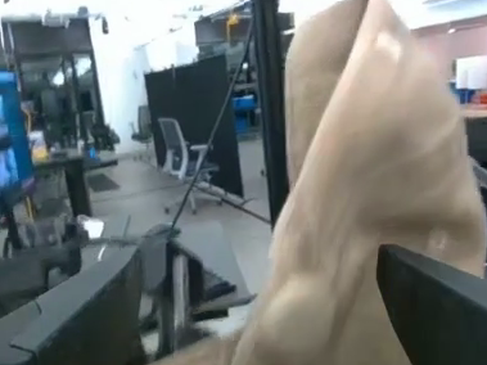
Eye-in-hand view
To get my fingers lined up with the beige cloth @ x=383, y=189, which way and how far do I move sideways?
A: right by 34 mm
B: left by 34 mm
A
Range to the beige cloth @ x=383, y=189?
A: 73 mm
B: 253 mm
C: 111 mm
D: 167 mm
C
